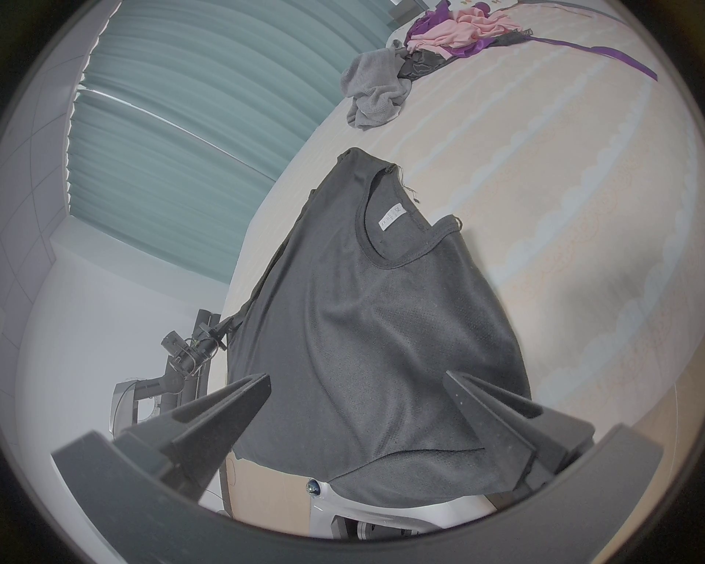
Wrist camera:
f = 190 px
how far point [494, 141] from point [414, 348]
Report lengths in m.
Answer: 0.204 metres
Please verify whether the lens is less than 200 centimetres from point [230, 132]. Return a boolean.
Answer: true
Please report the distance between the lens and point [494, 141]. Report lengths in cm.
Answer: 13.0 centimetres
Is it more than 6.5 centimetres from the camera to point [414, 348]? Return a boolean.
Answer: true
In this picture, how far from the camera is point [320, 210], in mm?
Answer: 321 millimetres
